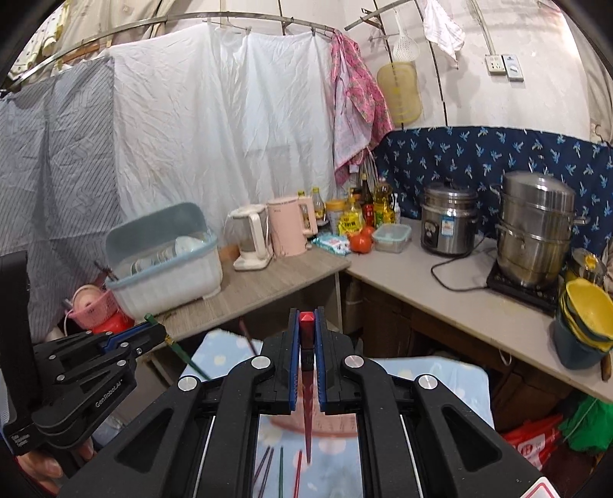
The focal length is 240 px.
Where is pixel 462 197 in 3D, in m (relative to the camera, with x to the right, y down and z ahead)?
(0.558, -0.219, 0.710)

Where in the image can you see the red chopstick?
(306, 320)

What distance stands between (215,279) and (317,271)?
0.348m

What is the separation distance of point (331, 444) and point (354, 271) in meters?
0.601

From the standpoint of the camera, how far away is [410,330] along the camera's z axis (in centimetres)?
85.0

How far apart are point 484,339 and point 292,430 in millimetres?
497

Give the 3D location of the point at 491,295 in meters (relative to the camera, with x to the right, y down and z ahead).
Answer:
(0.571, 0.116, 0.572)

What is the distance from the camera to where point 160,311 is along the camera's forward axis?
65.0cm

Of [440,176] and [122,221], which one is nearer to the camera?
[122,221]

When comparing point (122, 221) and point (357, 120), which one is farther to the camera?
point (357, 120)

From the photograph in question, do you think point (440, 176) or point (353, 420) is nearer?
point (353, 420)

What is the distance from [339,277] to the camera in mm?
1008

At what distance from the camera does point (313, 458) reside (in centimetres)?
30.6

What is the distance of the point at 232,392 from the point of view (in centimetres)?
6.1

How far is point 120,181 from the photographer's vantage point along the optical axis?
650 mm

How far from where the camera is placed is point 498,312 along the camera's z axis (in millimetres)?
501

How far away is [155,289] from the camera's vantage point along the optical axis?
60.6cm

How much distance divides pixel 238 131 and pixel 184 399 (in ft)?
3.393

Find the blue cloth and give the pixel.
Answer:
[440, 375]
